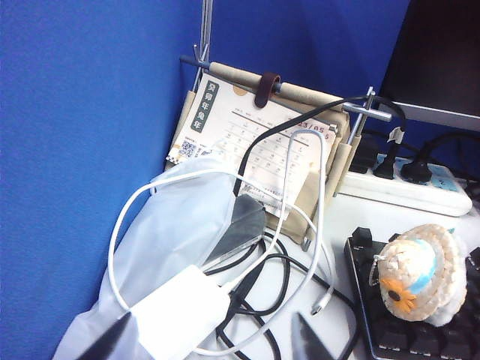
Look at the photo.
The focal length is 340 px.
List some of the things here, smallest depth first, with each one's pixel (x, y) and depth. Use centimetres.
white power adapter: [173, 319], 22.8 cm
small straw hat: [421, 272], 24.3 cm
black keyboard: [386, 336], 25.8 cm
black cable: [222, 334], 26.7 cm
black cable: [349, 346], 27.6 cm
white plastic bag: [181, 223], 30.6 cm
black cable: [282, 295], 31.3 cm
black cable: [307, 115], 33.6 cm
beige fabric stand: [302, 100], 36.1 cm
black monitor: [433, 73], 36.3 cm
black cable: [398, 111], 36.8 cm
paper desk calendar: [223, 115], 39.4 cm
black cable: [433, 143], 45.6 cm
white power strip: [442, 195], 45.9 cm
black power plug: [415, 172], 46.5 cm
black power plug: [385, 169], 47.1 cm
black power plug: [365, 156], 47.1 cm

